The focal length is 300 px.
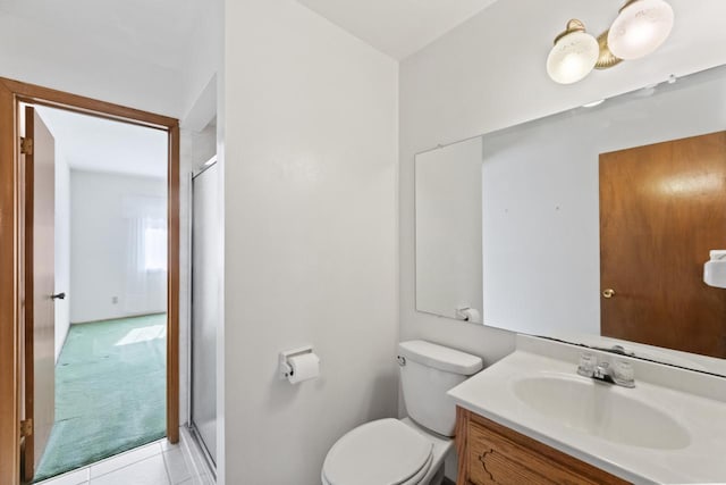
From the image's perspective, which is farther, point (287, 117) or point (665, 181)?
point (287, 117)

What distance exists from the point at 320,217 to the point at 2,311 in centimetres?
161

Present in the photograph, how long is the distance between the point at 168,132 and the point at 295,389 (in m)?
1.87

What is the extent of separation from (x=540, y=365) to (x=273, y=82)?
1607 mm

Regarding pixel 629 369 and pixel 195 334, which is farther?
pixel 195 334

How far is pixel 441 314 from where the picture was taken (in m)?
1.61

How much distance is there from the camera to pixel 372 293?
174 centimetres

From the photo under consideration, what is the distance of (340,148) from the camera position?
62.7 inches

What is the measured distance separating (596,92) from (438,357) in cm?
124

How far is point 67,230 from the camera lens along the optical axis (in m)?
4.28

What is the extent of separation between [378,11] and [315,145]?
2.34ft

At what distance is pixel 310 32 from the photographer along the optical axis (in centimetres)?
146

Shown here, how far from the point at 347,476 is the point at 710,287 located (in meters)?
1.33

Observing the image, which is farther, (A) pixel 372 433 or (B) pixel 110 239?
(B) pixel 110 239

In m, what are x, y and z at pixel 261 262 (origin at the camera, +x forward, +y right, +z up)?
(1.32, -0.44, -0.09)

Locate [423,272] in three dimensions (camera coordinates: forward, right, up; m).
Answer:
(1.72, 0.34, -0.17)

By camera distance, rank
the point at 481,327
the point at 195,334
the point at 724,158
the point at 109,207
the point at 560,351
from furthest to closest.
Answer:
the point at 109,207
the point at 195,334
the point at 481,327
the point at 560,351
the point at 724,158

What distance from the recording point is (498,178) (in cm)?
141

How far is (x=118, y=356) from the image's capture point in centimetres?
344

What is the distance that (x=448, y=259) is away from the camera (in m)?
1.61

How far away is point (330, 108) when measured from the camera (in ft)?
5.09

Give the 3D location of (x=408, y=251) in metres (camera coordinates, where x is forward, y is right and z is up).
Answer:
(1.81, 0.27, -0.05)

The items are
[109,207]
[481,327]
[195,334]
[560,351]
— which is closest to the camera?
[560,351]
